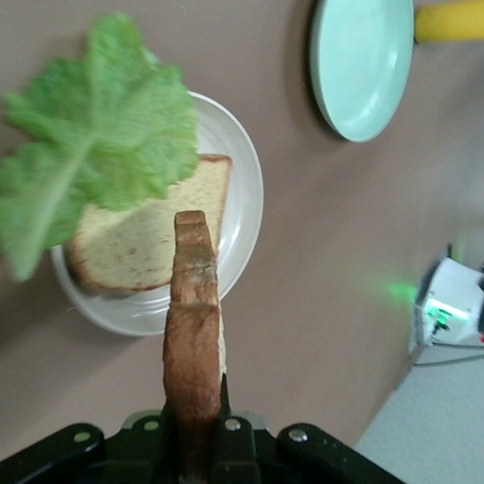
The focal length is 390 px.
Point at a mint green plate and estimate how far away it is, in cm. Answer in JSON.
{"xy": [361, 37], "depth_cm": 45.0}
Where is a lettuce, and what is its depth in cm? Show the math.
Location: (108, 116)
Edge pixels: (39, 75), (118, 209)
Size in pixels = √((118 − 39)² + (209 − 75)²) = 156 px
Physical size ≈ 9.7 cm
Distance = focal length × physical size / size in pixels = 390 × 9.7 / 156 = 24.2 cm
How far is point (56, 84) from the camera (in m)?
0.246
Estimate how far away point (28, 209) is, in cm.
21.5
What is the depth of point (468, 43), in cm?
68.5
